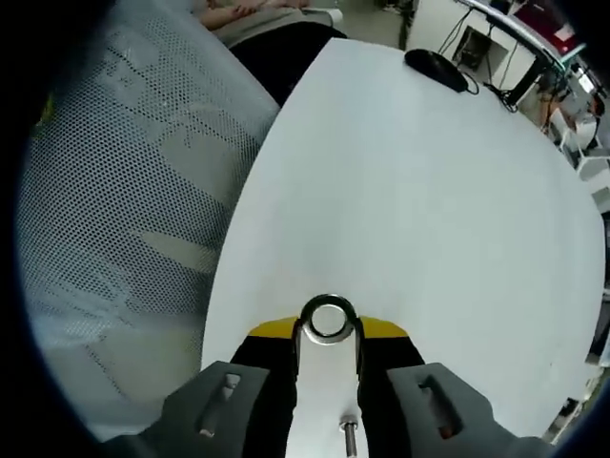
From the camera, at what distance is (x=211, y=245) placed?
0.206 metres

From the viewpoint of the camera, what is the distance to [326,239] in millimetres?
183

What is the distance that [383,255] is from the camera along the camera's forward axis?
0.580 ft

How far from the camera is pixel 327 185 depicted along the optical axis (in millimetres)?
192

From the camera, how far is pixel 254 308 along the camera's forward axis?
174 mm

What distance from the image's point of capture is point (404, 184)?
0.618ft

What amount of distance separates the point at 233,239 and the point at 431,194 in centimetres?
20.7

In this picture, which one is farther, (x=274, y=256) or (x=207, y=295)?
(x=207, y=295)

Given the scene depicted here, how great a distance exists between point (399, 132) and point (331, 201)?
11.9cm

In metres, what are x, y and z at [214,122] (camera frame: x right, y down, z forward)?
(-0.111, -0.112, 0.170)

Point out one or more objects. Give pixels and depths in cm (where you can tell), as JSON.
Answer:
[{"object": "white table", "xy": [429, 219], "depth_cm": 18.0}, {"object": "black mouse", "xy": [437, 69]}, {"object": "small threaded stud", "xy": [349, 434]}, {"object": "shiny metal washer", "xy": [328, 320], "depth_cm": 16.9}]

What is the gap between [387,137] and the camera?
0.200 metres

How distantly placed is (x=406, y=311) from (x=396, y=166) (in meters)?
0.145

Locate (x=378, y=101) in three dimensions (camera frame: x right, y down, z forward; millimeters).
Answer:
(74, -161, 211)

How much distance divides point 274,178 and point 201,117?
105 millimetres

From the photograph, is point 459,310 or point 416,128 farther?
point 416,128

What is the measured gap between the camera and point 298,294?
175mm
